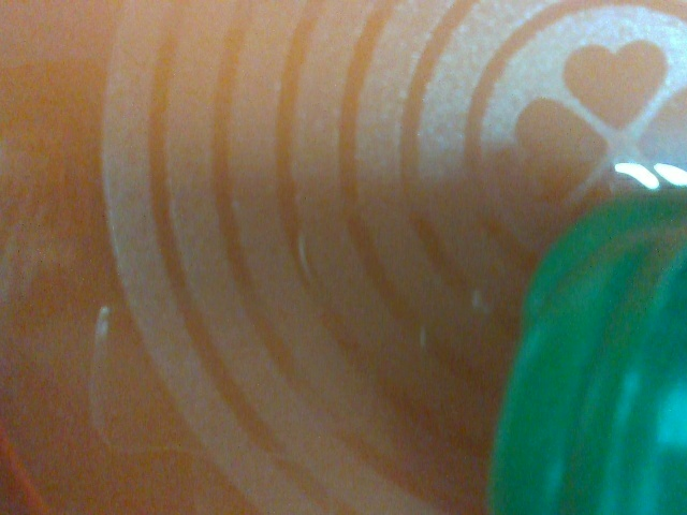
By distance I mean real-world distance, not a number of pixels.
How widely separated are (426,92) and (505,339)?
0.095 ft

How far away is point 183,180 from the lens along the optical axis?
7.4cm

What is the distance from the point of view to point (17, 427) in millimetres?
74

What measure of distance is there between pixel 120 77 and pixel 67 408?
0.04 meters

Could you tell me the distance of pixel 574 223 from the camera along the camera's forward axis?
0.07 meters

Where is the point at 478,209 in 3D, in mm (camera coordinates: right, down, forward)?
(15, -5, 73)

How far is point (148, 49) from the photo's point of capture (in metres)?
0.07

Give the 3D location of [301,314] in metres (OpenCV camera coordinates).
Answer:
(-0.005, 0.006, 0.074)

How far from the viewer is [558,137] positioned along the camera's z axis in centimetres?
7.3

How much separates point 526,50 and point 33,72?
2.17 inches

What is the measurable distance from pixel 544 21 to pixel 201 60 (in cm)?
3.8

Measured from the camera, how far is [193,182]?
0.07 m

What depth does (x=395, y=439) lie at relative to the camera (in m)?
0.07

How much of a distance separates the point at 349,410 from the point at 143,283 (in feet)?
0.09

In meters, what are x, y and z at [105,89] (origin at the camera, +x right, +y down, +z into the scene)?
(-0.027, -0.019, 0.074)

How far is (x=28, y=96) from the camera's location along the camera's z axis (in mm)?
74

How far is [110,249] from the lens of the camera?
7.4 centimetres
